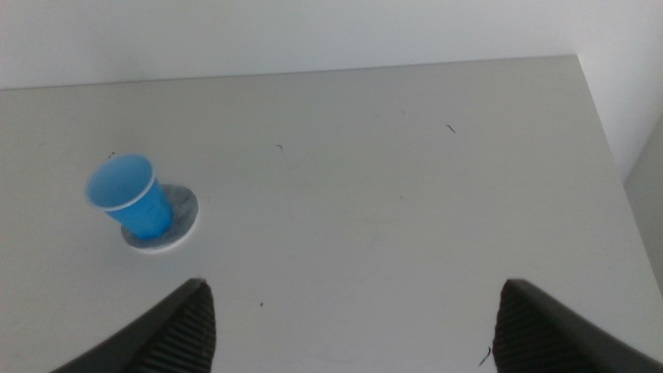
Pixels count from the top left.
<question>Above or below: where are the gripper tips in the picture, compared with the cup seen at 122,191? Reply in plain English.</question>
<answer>The gripper tips appear below the cup seen at 122,191 in the picture.</answer>
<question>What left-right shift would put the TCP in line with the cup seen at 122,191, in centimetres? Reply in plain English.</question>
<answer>That's 21.1 centimeters to the left.</answer>
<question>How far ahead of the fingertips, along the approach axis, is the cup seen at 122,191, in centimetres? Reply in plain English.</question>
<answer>32.5 centimeters more.</answer>
